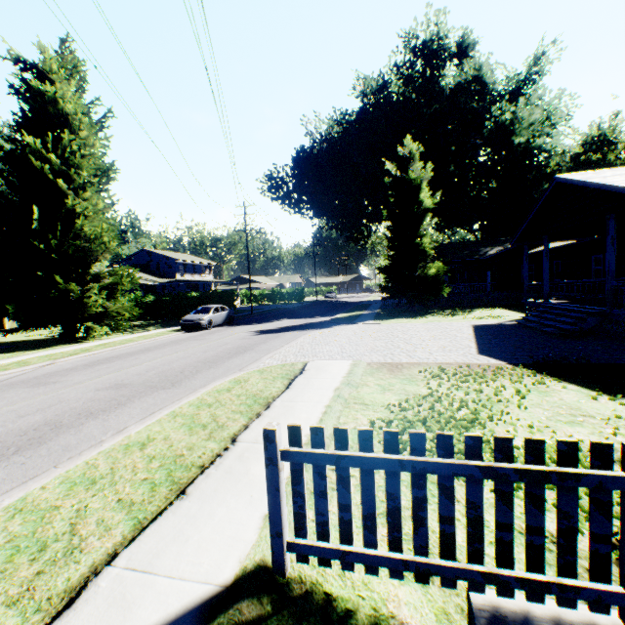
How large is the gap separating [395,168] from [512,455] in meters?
28.6

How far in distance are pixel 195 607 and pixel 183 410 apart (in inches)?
173

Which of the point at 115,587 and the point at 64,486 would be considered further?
the point at 64,486

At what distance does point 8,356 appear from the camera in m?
15.0

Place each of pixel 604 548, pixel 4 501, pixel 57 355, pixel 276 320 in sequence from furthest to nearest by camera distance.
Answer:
pixel 276 320 > pixel 57 355 > pixel 4 501 > pixel 604 548

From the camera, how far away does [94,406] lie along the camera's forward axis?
7219mm

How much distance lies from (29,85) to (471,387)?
28.6m

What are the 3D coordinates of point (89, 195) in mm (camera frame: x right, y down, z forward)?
(-13891, -7265, 19453)

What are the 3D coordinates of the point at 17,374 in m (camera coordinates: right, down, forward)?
(-10.50, 2.20, 11.11)

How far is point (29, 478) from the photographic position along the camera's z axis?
174 inches

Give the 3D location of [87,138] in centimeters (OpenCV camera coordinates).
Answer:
(-1400, -1084, 1944)

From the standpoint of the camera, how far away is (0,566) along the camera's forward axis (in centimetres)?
279

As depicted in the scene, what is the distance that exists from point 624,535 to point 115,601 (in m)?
3.68

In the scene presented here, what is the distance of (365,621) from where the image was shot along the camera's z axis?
238cm

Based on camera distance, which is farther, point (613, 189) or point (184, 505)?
point (613, 189)

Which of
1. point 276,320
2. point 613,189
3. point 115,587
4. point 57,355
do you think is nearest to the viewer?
point 115,587

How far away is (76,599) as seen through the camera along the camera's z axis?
246 centimetres

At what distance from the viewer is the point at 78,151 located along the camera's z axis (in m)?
19.8

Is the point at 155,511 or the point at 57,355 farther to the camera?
the point at 57,355

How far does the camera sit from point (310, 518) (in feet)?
10.9

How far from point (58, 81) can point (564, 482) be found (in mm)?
27230

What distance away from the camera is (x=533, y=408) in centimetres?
586

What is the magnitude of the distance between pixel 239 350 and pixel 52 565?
10.5 metres
